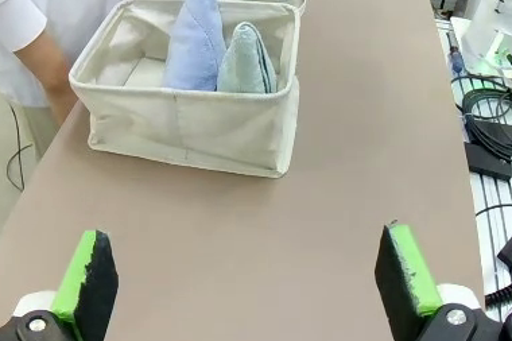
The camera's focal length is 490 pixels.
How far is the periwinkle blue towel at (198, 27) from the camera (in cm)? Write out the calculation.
Actual span: about 6.9 cm
Edge pixels: (174, 23), (223, 32)
Span in the image = sqrt((223 - 174)^2 + (32 - 23)^2) = 50 px
Distance from the camera = focal length * actual span / span in the image = 490 * 6.9 / 50 = 67.6 cm
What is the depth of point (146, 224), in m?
0.576
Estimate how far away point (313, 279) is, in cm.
52.5
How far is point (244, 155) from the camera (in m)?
0.615
